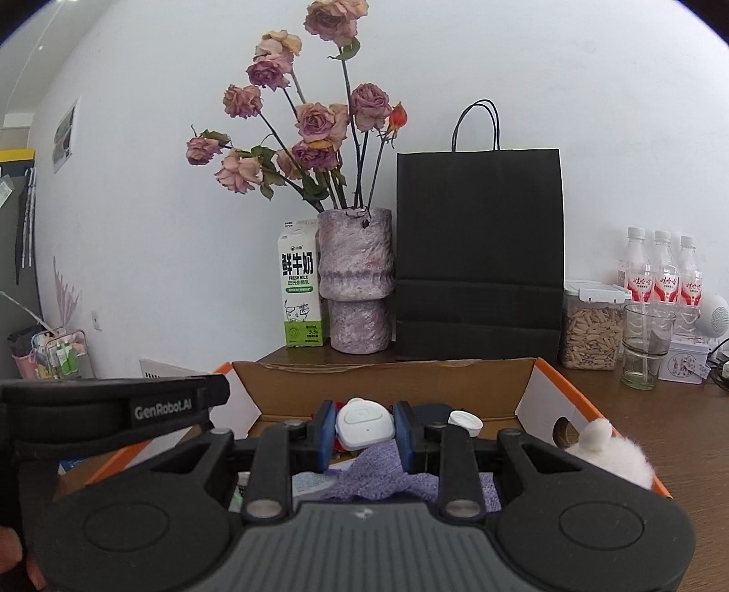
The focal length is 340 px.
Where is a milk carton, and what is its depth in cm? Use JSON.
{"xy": [305, 309], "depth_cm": 60.9}
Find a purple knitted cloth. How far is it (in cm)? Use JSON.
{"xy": [376, 475], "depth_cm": 14.9}
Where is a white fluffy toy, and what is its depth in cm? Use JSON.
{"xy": [616, 455], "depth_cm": 10.5}
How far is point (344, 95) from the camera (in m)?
0.56
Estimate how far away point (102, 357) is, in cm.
120.8
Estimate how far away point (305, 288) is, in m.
0.60
